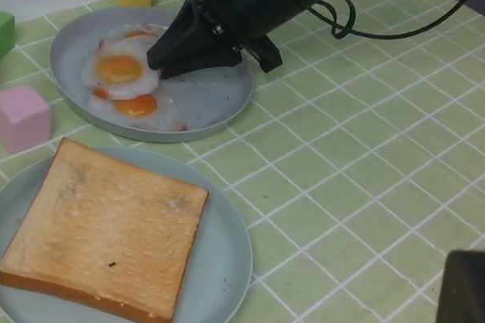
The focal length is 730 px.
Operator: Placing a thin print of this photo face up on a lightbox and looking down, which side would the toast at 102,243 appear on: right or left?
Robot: left
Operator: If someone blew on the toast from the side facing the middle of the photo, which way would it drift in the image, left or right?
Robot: left
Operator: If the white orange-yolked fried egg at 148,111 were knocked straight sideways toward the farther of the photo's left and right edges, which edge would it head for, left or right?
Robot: right
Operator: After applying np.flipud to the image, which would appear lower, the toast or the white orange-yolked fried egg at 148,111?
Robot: the white orange-yolked fried egg
